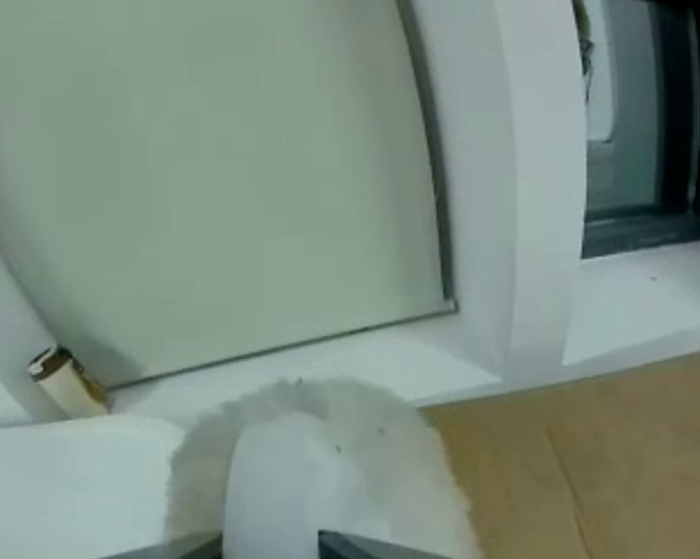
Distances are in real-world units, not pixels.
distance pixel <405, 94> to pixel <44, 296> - 742 millimeters
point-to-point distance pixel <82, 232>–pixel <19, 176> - 162 millimeters
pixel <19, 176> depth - 449 millimeters
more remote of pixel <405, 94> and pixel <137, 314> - pixel <137, 314>
